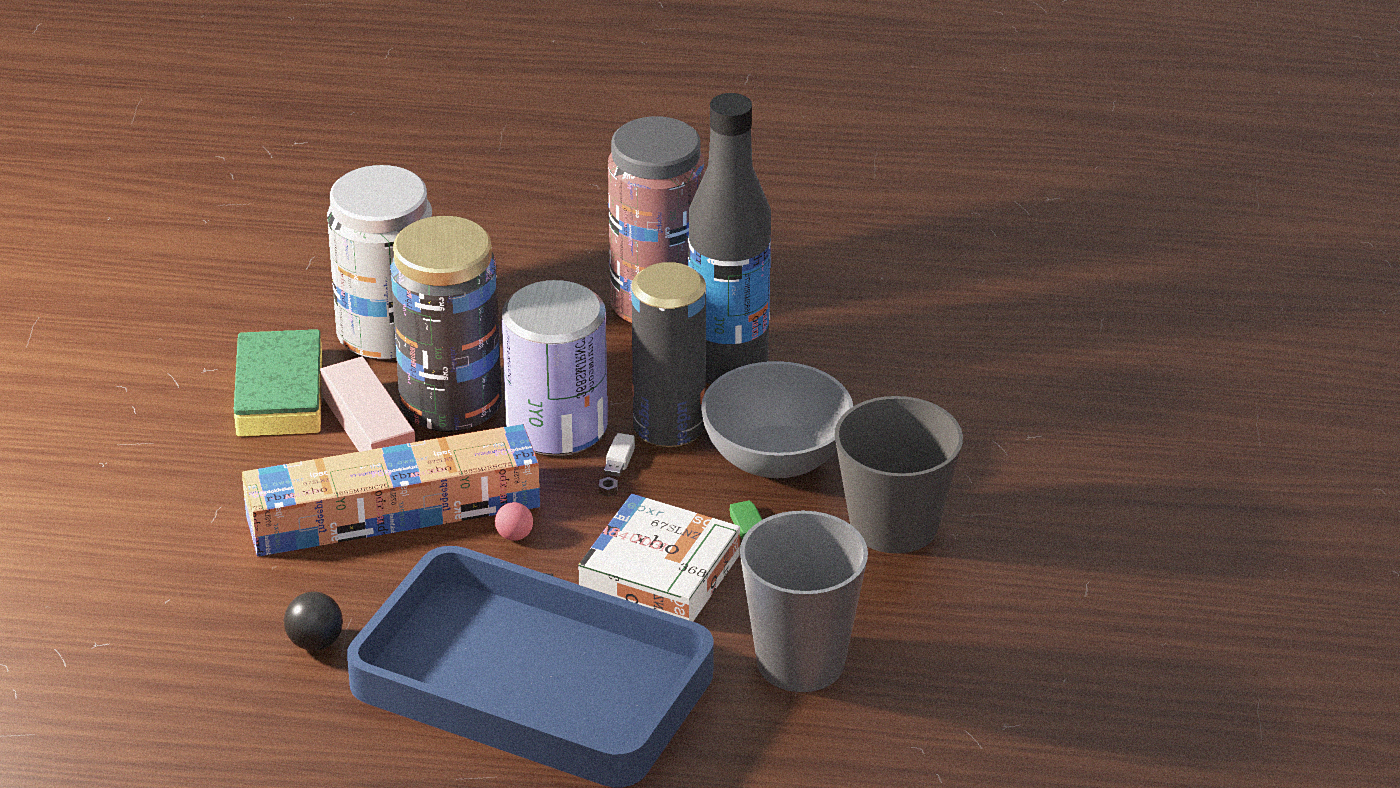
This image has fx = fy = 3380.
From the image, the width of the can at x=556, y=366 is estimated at 0.07 metres.
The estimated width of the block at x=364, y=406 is 0.04 metres.
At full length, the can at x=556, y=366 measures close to 0.13 metres.
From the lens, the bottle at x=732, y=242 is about 2.44 metres away.
